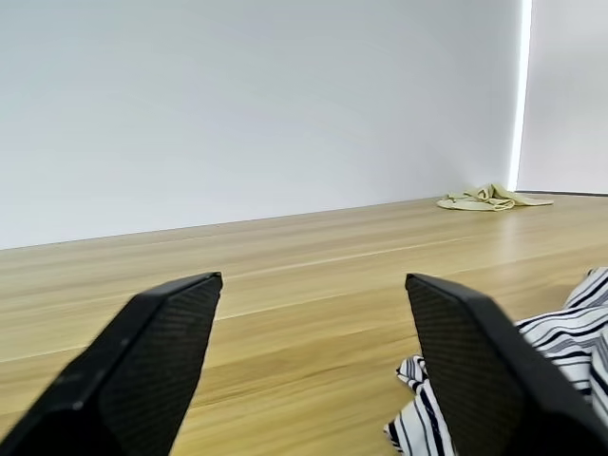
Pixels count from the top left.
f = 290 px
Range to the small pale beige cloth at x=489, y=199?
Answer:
74.2 centimetres
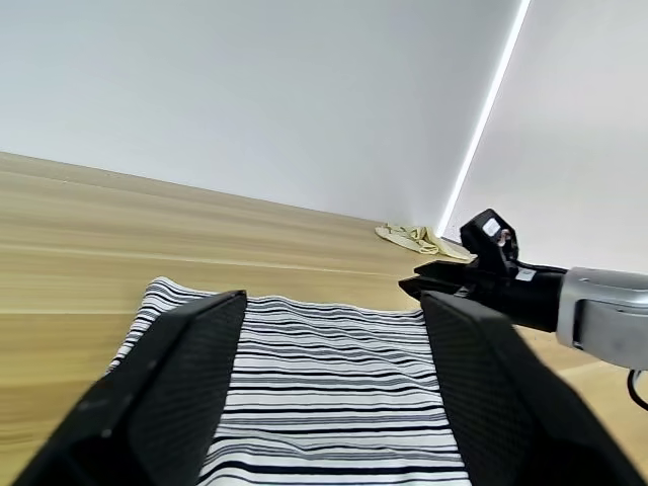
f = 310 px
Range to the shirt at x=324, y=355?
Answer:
26.7 centimetres
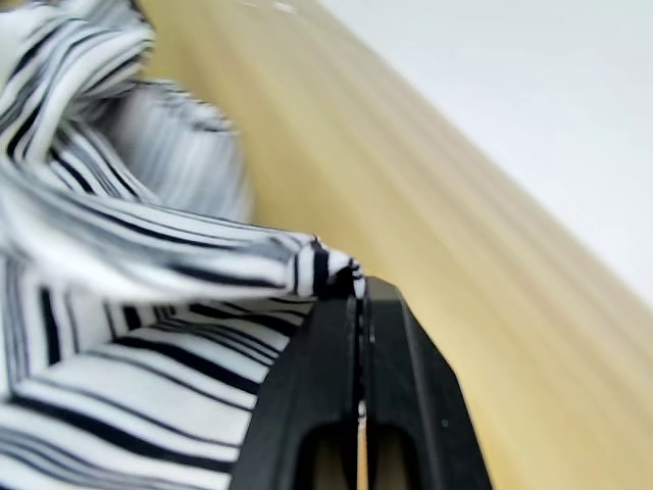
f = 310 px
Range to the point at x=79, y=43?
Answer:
18.2 centimetres
